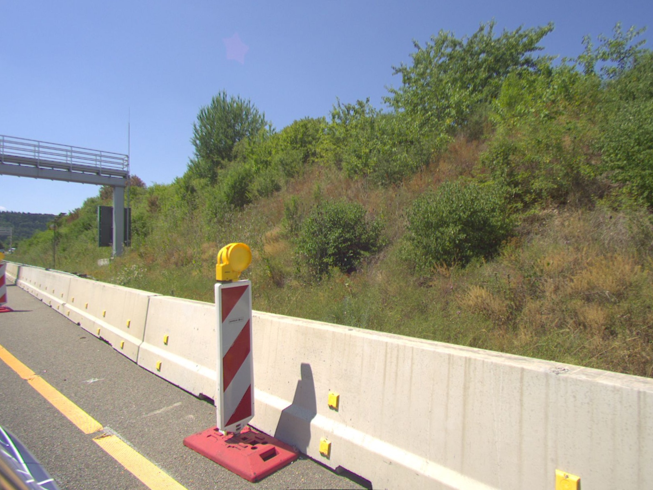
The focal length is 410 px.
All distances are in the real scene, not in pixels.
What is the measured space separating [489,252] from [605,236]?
202cm

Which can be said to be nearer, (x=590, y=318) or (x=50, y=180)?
(x=590, y=318)

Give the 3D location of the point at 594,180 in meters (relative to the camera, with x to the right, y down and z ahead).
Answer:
(5.97, -1.38, 8.91)

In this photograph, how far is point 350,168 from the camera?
1784 cm

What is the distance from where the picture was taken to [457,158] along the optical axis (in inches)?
489

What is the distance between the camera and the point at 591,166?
9.52 meters

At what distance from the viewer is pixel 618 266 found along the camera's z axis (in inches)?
241

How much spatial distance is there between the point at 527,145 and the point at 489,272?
4.06 metres

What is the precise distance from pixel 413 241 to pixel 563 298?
3.42m

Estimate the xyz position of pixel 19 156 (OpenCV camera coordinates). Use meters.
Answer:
(-16.85, -4.73, 22.77)

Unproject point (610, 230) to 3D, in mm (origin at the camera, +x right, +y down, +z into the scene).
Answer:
(4944, -241, 6975)

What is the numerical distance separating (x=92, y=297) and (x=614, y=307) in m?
8.89

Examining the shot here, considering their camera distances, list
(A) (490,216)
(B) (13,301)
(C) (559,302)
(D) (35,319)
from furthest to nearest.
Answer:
(B) (13,301), (D) (35,319), (A) (490,216), (C) (559,302)

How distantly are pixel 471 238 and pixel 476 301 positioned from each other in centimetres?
227

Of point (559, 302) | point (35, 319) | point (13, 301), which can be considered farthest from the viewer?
point (13, 301)

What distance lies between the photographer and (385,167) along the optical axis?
14.1 m

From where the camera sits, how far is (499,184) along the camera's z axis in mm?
9232

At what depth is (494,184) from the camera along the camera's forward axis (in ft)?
30.4

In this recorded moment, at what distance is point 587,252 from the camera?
7.04m

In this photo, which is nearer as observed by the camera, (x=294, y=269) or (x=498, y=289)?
(x=498, y=289)

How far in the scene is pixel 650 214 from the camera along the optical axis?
6395mm

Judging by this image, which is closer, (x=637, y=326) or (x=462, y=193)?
(x=637, y=326)

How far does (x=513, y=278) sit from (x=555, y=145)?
504 cm
